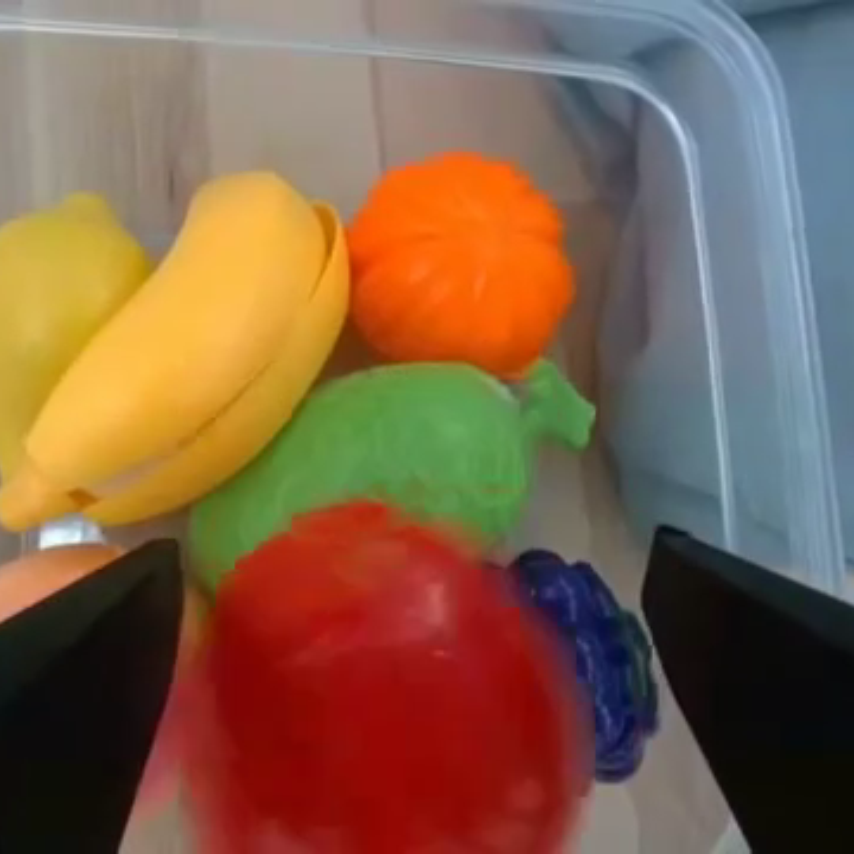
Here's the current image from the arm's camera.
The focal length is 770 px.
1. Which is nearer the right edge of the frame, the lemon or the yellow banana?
the yellow banana
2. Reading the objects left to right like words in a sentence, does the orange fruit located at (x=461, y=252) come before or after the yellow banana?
after
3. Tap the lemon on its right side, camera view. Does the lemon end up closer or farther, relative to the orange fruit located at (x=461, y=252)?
farther
